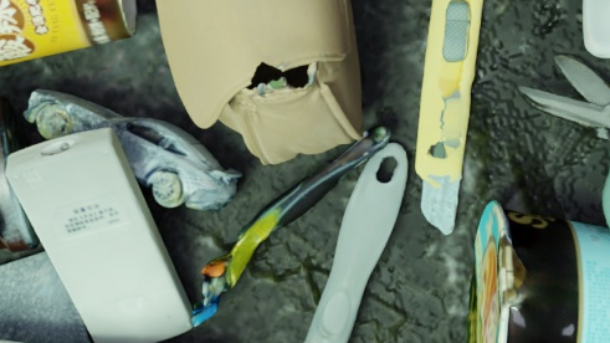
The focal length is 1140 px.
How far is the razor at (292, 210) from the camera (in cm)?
59.5
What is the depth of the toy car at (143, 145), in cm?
60.5
